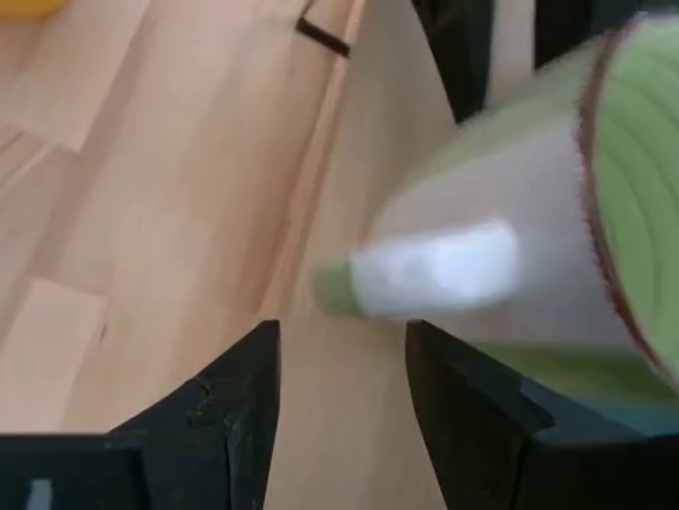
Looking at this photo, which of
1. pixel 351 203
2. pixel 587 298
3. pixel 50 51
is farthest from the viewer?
pixel 50 51

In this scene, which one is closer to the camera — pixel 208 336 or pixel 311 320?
pixel 311 320

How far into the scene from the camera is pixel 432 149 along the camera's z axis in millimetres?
209

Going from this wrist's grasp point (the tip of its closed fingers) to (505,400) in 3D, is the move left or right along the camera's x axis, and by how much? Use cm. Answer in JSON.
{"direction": "right", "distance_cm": 2.2}

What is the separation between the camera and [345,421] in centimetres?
17.0

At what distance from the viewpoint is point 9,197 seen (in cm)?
25.1

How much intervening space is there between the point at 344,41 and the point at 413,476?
1.061 ft

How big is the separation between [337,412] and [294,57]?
0.280 metres

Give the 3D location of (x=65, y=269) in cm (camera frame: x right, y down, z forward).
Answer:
(-16.1, 0.9, 26.0)

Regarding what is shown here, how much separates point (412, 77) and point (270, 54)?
173 millimetres

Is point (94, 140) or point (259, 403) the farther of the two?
point (94, 140)

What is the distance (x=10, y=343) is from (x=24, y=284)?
1.33 inches

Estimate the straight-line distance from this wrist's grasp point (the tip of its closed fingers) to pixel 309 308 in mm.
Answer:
62

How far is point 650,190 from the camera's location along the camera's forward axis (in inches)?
5.63

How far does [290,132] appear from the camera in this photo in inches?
13.47

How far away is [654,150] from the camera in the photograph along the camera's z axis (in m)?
0.137

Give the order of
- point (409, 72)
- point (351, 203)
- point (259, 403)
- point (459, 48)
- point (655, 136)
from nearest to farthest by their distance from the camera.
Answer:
1. point (259, 403)
2. point (655, 136)
3. point (459, 48)
4. point (351, 203)
5. point (409, 72)

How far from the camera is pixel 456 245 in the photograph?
0.105 metres

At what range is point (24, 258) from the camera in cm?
25.1

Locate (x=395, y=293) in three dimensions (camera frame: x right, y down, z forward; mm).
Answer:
(13, 9, 108)

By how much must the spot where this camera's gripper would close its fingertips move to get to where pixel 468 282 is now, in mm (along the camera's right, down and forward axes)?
(26, -13, -5)

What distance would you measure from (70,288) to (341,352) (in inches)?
7.16

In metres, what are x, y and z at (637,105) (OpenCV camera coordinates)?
(0.077, -0.039, 0.126)

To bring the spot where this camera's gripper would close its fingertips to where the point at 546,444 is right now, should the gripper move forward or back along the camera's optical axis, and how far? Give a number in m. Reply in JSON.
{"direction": "back", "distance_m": 0.051}

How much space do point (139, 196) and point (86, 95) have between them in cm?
7.0

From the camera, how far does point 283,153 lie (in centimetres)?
33.7
